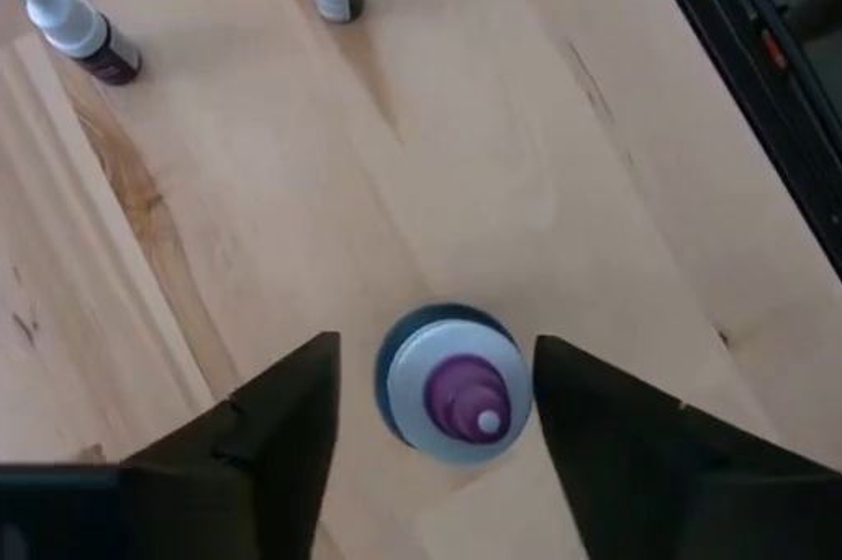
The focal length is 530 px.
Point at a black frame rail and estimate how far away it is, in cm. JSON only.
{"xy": [788, 118], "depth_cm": 20.2}
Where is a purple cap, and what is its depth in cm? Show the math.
Position in the image: (456, 385)
Opposite edges: (467, 356), (467, 441)
Size in pixels = 441 - 356 = 85 px
Physical size ≈ 1.5 cm
Distance from the camera = focal length × physical size / size in pixels = 530 × 1.5 / 85 = 9.4 cm
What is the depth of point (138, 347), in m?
0.191
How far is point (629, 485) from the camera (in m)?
0.072
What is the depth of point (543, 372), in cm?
10.1
